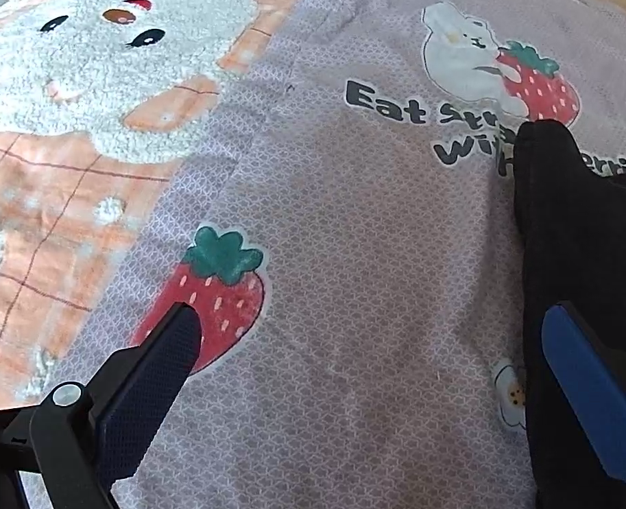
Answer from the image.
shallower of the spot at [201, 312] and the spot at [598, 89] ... The spot at [201, 312]
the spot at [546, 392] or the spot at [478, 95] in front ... The spot at [546, 392]
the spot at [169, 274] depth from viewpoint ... 0.19m
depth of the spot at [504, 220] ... 0.21m
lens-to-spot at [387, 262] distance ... 0.19m
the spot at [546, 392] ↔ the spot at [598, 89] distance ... 0.31m
